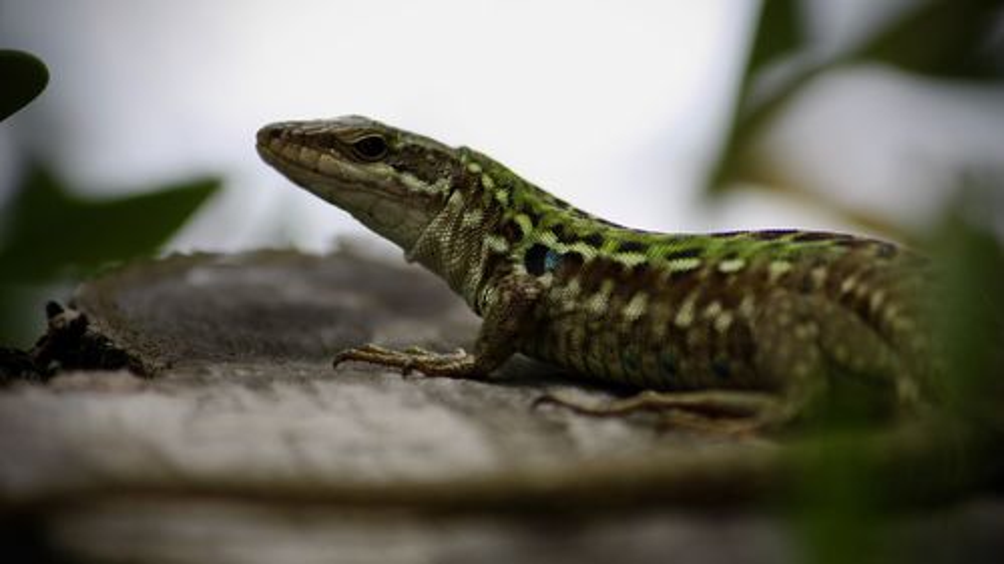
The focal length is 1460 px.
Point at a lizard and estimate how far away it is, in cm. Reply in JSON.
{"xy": [625, 286], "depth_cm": 13.1}
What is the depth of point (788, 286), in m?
0.116
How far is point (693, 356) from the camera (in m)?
0.122
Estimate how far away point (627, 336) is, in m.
0.129
